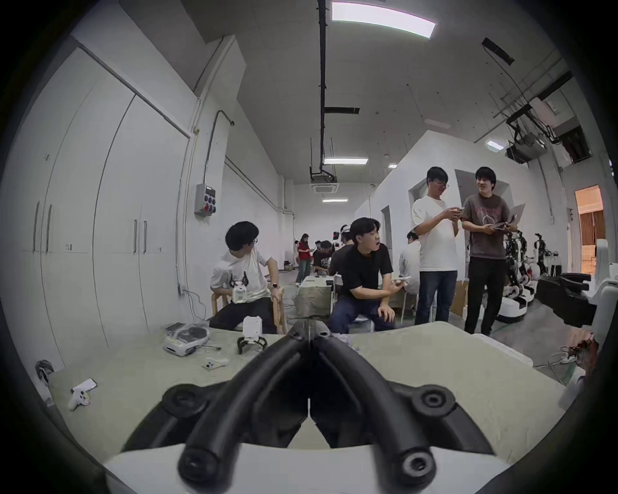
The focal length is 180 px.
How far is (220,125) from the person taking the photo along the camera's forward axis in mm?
2330

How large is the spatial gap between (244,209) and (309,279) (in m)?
3.263

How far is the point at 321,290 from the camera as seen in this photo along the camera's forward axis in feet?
8.535

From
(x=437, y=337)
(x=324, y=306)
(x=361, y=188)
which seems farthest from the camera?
(x=361, y=188)

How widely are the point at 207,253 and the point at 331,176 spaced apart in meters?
5.302

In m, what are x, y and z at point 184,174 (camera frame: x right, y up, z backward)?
(-1.423, 0.843, -1.676)

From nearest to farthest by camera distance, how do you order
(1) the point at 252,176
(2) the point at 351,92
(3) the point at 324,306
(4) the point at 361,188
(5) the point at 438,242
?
1. (5) the point at 438,242
2. (3) the point at 324,306
3. (2) the point at 351,92
4. (1) the point at 252,176
5. (4) the point at 361,188

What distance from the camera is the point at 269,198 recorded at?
790.5cm

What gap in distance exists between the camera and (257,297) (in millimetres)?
1451

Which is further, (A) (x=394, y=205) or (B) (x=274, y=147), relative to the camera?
(B) (x=274, y=147)

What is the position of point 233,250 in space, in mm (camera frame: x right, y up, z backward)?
(-563, -20, -1300)

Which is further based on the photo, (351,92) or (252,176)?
(252,176)

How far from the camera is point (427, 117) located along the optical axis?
4314 millimetres

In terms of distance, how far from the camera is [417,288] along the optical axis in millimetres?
1872

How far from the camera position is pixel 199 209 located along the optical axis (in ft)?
6.362

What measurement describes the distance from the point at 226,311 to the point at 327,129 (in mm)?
6865

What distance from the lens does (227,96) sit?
232.9cm

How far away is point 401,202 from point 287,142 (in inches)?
201.39

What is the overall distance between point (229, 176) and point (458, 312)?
219.35 inches

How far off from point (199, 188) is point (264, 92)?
4.033 metres

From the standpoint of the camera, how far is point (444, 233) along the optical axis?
50.77 inches

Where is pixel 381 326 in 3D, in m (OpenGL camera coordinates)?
(0.539, -0.590, -1.220)

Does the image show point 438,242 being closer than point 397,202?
Yes
